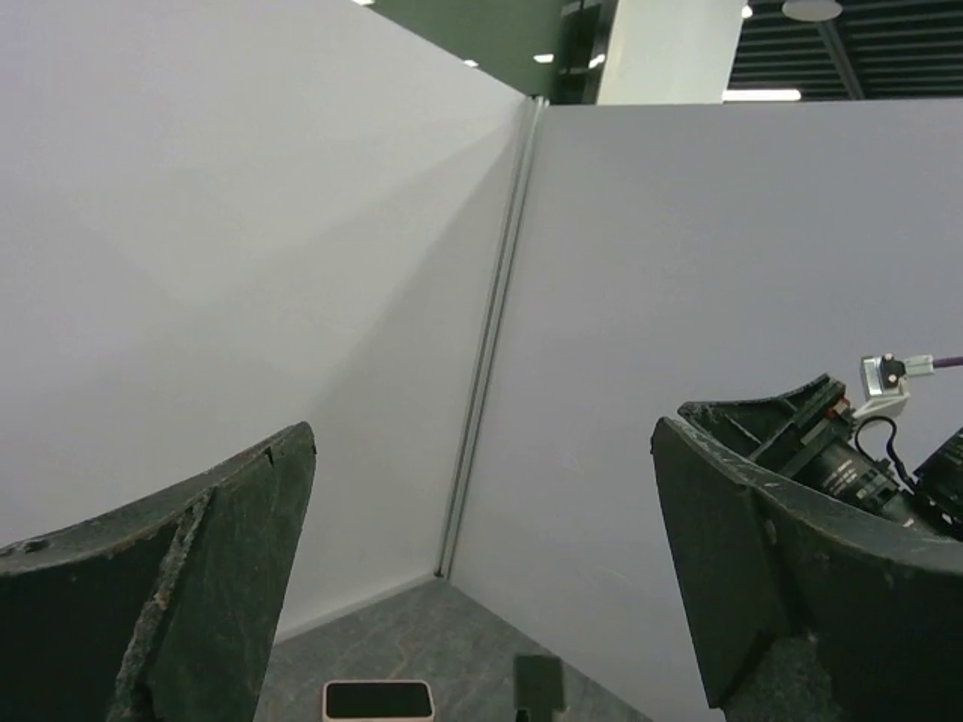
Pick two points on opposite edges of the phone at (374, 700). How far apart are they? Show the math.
Real span ~ 15.2 cm
Edge pixels: (322, 700), (432, 700)
Span in the image = 432 - 322 = 110 px
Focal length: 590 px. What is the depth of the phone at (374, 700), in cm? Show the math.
Distance from the camera = focal length * real span / span in the image = 590 * 15.2 / 110 = 81.5 cm
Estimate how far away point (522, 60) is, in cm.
292.8
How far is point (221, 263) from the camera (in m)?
0.726
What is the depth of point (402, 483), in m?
1.075
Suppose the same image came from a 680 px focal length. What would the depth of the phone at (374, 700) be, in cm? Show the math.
Distance from the camera = focal length * real span / span in the image = 680 * 15.2 / 110 = 94.0 cm
